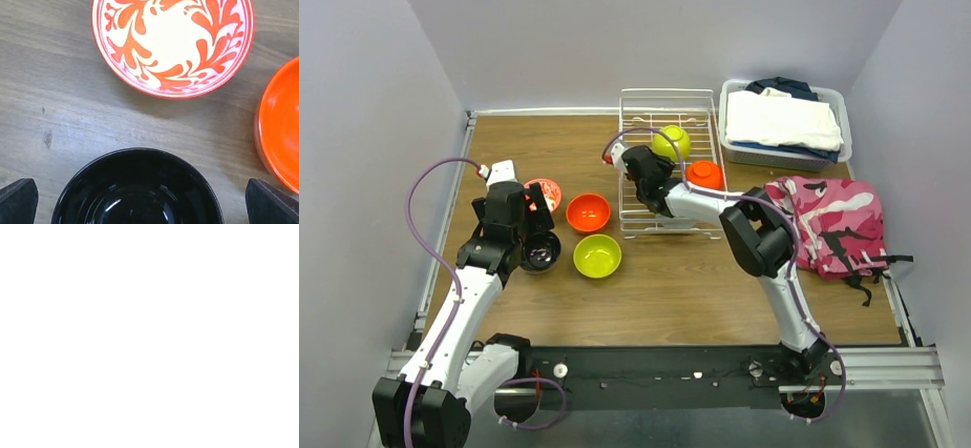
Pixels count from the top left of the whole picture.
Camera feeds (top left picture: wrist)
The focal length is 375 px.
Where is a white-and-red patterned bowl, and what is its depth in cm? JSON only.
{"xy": [173, 16], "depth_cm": 30.3}
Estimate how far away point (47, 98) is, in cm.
30.5
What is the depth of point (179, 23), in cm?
30.3
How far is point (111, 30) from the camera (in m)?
0.278
